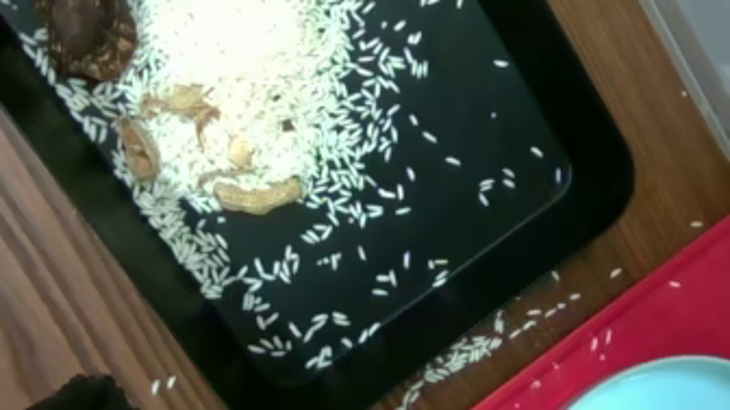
Point (507, 63) is at a depth of 31.2 cm.
Point (237, 395) has a depth from the camera of 29.8 cm.
Along the camera's viewing axis, point (535, 116) is 31.6 cm out.
Measured from the camera, point (1, 168) is 28.9 cm away.
Looking through the camera, point (485, 33) is about 30.9 cm away.
In camera coordinates, point (411, 330) has a depth of 31.1 cm.
From the lens, point (124, 135) is about 29.2 cm away.
The distance of point (507, 63) from point (237, 395) is about 18.1 cm.
